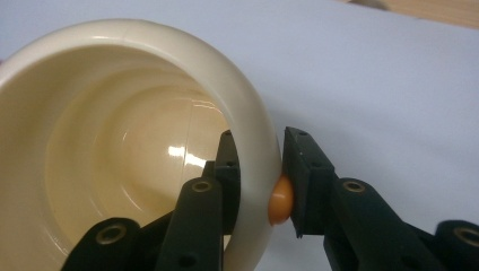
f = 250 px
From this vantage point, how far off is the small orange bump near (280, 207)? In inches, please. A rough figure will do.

3

